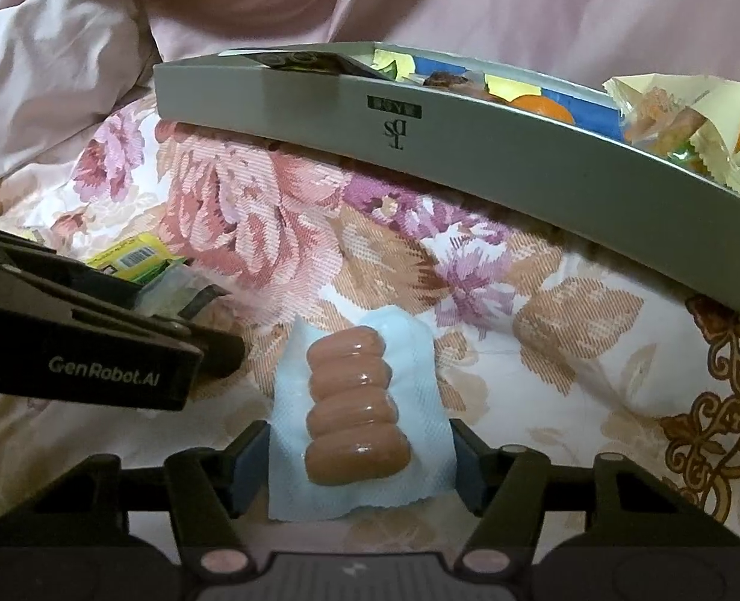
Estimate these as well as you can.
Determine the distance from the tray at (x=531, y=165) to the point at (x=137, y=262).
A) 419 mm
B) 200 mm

B

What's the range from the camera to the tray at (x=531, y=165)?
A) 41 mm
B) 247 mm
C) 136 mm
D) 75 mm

C

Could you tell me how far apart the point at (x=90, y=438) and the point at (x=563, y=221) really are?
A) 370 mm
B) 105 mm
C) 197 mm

C

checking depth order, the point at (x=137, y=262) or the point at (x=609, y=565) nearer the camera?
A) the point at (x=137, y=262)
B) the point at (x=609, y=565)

B

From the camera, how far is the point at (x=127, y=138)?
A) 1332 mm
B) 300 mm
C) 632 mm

B

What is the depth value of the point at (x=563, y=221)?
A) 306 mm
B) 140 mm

B

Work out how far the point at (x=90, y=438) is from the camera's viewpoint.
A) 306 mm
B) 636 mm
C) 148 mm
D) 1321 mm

C

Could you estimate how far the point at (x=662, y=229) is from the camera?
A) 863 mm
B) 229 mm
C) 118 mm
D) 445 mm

C

